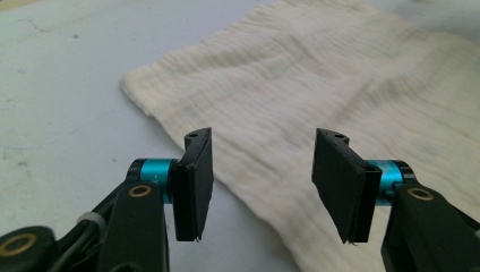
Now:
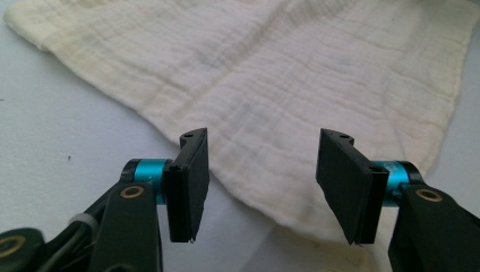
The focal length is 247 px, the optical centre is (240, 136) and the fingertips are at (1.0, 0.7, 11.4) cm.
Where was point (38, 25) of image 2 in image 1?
[145, 91]
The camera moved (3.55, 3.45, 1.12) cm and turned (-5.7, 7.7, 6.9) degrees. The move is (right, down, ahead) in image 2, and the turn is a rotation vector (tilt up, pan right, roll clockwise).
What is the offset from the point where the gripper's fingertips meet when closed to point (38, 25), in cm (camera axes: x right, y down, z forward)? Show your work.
Same point in image 1: (145, 91)
Lens distortion: small
Without the rotation = (145, 91) rotated by (5.7, -7.7, -6.9) degrees = (95, 76)
Disparity in x = 95 - 38 = 57 px
Pixels from centre = 95 - 240 = -145 px
Depth = (focal length * move right - pixels from centre * move ahead) / disparity = (247 * 3.55 - (-145) * 1.12) / 57 = (876.85 - (-162.4)) / 57 = 1039.25 / 57 = 18.2 cm
Right of the camera = (x - centre x) * depth / focal length = (38 - 240) * 18.2 / 247 = -14.9 cm
Down from the camera = (y - centre y) * depth / focal length = (25 - 136) * 18.2 / 247 = -8.2 cm
Offset = (right, down, depth) - fingertips = (-14.9, -8.2, 18.2) - (1.0, 0.7, 11.4) = (-15.9, -8.9, 6.8) cm
Would the fingertips close on that exact spot? no
